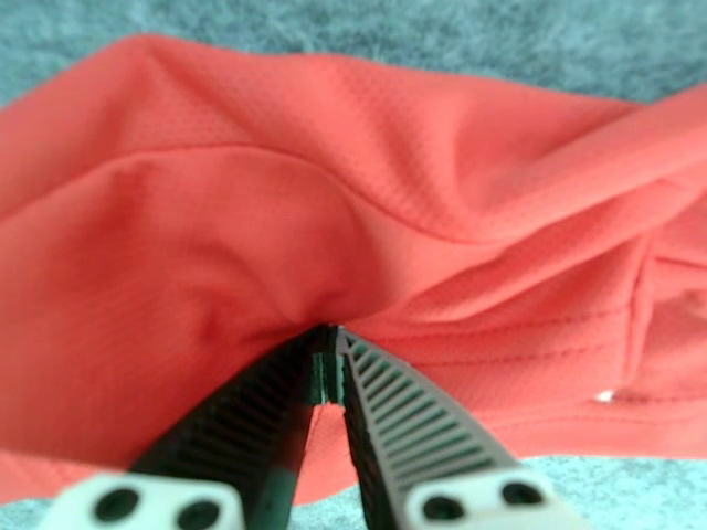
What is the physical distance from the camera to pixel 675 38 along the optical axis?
90mm

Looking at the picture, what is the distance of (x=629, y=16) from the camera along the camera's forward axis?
88 millimetres

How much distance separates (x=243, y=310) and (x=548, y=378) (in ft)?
0.253

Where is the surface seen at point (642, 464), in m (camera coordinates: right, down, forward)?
(0.093, 0.064, 0.160)

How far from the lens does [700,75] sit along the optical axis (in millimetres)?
94

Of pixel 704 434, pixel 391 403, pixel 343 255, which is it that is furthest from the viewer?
pixel 704 434

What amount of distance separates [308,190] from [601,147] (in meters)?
0.059

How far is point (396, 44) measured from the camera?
0.294ft

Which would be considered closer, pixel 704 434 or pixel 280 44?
pixel 280 44

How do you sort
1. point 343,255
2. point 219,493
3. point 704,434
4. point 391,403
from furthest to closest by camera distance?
point 704,434 > point 343,255 > point 391,403 > point 219,493

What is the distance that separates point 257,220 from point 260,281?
0.017m

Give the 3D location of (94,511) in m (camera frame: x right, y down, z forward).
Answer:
(-0.036, 0.034, 0.069)

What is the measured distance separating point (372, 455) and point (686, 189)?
8.5 cm

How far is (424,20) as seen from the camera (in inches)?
3.44

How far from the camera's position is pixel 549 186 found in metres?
0.100

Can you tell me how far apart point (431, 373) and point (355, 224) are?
0.146 ft

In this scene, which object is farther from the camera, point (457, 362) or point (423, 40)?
point (457, 362)

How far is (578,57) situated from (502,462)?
0.239ft

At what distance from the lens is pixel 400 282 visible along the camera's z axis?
0.114 m

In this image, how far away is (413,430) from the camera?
3.50 inches

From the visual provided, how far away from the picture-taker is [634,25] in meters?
0.089

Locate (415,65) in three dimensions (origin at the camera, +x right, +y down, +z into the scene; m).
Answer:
(0.012, -0.037, 0.092)

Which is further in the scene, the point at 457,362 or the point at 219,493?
the point at 457,362
